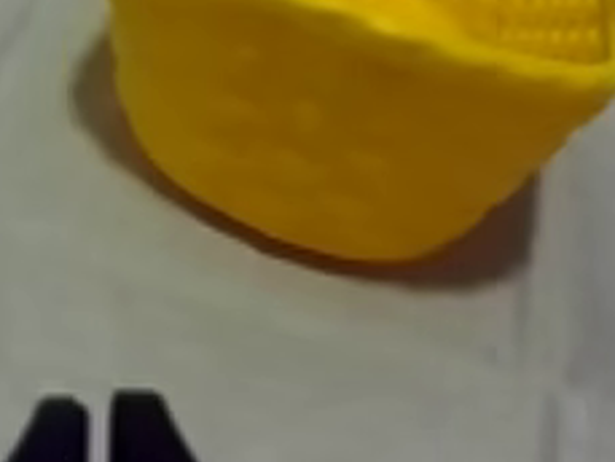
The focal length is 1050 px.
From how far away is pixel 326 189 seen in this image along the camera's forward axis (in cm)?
33.7

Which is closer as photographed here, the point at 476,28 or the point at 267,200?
the point at 267,200

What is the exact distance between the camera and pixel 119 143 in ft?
1.244

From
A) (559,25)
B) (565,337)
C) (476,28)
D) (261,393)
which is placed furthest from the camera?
(476,28)

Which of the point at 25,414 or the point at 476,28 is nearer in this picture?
the point at 25,414

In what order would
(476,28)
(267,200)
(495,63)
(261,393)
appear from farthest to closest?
(476,28), (267,200), (261,393), (495,63)

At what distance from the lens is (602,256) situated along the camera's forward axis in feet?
1.378

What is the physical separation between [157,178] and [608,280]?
18.5 centimetres

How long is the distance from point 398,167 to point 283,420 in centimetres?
8.6

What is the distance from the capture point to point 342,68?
0.966ft

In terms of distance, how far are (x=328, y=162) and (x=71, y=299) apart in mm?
92

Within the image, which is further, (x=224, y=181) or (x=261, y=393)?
(x=224, y=181)

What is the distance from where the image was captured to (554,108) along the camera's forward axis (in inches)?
12.00

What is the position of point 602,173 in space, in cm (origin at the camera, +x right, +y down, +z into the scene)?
(13.4, -2.6, 45.8)

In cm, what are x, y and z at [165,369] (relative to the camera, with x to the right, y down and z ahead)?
(-4.4, 4.3, 32.1)

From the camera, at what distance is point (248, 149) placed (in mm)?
333

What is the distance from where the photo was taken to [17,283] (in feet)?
1.064

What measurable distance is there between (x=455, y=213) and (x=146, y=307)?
107mm

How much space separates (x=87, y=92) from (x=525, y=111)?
0.175 meters

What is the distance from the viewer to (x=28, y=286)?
1.065 feet

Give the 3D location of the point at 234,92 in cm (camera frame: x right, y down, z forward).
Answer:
(-2.2, -4.2, 31.6)

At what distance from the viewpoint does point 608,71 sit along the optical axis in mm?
306

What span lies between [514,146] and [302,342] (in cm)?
9.4
